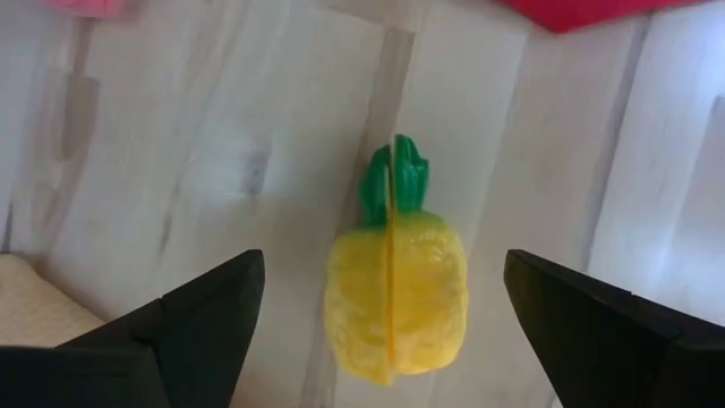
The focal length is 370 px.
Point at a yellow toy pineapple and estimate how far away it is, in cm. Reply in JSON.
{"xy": [397, 289], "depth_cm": 11.0}
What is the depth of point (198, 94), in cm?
13.8
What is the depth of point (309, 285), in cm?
14.9
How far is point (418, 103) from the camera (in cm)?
14.6
